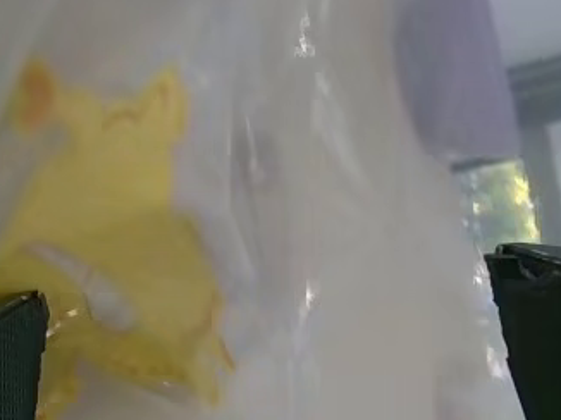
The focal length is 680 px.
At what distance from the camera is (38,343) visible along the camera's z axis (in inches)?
3.66

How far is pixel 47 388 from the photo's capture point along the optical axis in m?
0.104

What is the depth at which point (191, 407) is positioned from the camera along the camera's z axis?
0.133 meters

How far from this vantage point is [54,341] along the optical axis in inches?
4.08

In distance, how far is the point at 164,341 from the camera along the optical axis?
4.95 inches
